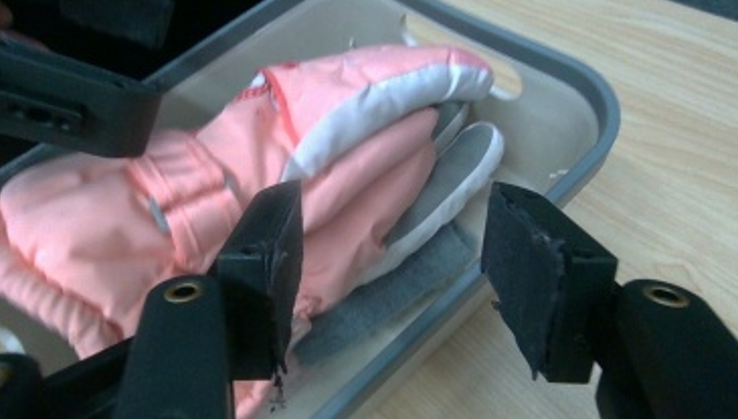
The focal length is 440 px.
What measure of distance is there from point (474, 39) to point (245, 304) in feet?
0.613

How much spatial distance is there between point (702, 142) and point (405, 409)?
0.739ft

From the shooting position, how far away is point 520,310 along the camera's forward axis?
0.086m

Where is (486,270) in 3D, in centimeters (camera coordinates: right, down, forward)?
(2.7, 1.4, 10.3)

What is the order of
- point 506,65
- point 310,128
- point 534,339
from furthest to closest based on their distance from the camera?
point 506,65, point 310,128, point 534,339

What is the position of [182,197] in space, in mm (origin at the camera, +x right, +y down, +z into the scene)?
(-58, -4, 135)

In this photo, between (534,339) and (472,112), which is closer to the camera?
(534,339)

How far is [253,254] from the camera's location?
0.071 m

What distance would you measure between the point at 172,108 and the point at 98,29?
0.063 metres

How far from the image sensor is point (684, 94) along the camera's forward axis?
0.278 metres

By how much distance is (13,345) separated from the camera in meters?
0.196

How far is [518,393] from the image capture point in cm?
20.6

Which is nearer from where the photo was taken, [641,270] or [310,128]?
[310,128]

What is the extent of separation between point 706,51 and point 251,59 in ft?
0.963

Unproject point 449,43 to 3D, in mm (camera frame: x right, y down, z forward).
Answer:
(42, -87, 231)

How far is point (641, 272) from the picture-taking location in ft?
0.741

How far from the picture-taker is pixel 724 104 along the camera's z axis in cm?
27.0

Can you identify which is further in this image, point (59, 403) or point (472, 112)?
point (472, 112)

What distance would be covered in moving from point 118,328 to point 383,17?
221mm

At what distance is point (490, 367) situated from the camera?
21.3 centimetres

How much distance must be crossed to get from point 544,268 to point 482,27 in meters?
0.162

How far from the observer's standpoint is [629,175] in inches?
10.02

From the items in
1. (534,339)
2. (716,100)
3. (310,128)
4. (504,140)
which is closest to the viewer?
(534,339)
